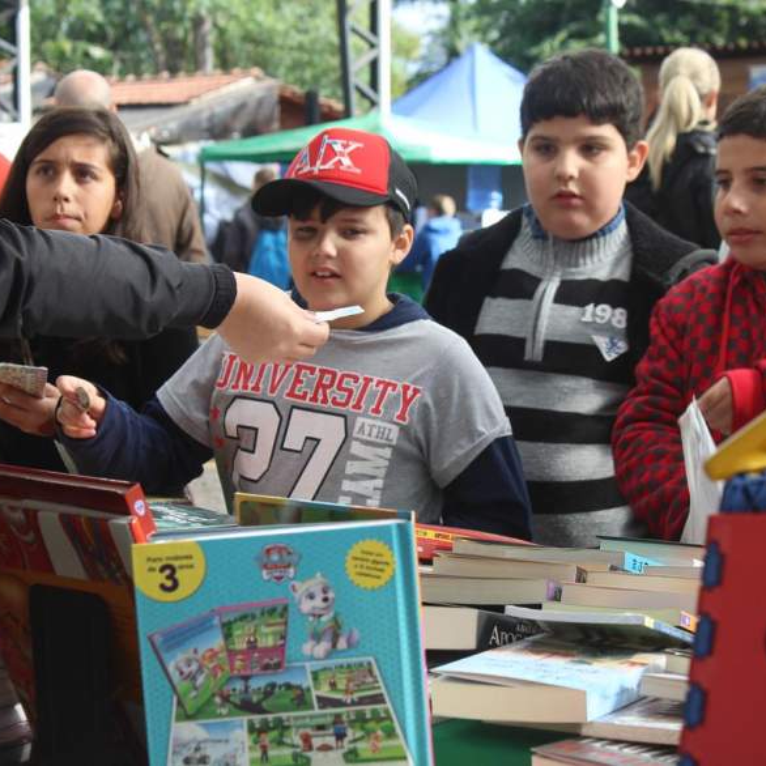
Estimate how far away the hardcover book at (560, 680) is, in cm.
144.7
